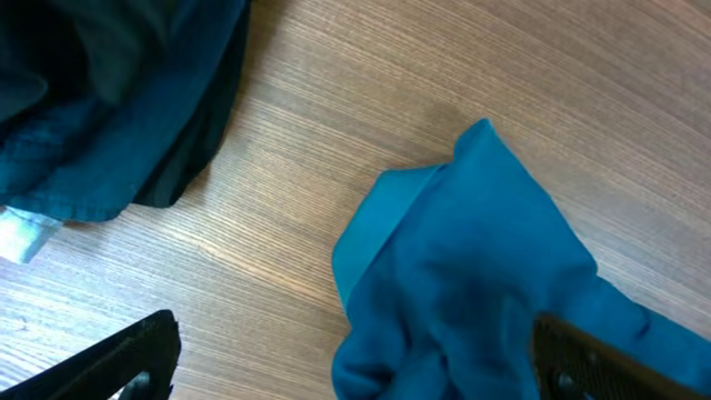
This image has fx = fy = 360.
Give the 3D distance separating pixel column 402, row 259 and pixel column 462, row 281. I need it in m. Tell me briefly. About 0.056m.
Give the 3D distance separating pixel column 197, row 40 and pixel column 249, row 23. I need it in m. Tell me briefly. About 0.065m.
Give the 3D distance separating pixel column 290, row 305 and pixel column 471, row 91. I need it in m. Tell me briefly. About 0.236m.
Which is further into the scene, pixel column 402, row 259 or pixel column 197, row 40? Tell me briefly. Probably pixel column 402, row 259.
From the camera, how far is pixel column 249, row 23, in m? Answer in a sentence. It's 0.279m away.
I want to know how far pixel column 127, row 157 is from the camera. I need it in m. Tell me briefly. Approximately 0.225m.
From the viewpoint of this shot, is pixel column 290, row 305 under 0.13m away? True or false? false
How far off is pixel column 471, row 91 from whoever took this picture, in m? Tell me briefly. Maybe 0.305m.
